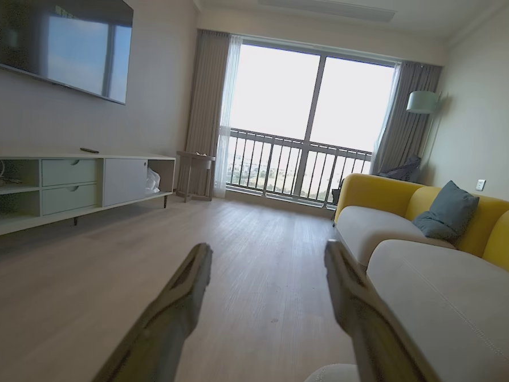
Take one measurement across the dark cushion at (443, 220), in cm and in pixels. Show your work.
True span ≈ 33.2 cm
Edges: (429, 237), (468, 193)
Apparent span = √((468 − 429)² + (237 − 193)²) = 59 px
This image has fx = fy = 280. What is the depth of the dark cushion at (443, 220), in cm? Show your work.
Distance = focal length × true span ÷ apparent span = 280 × 33.2 ÷ 59 = 157.6 cm
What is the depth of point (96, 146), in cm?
205.2
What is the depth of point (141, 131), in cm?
255.7
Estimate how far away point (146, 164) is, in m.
2.09
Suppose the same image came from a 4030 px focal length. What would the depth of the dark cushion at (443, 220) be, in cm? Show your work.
Distance = focal length × true span ÷ apparent span = 4030 × 33.2 ÷ 59 = 2267.7 cm
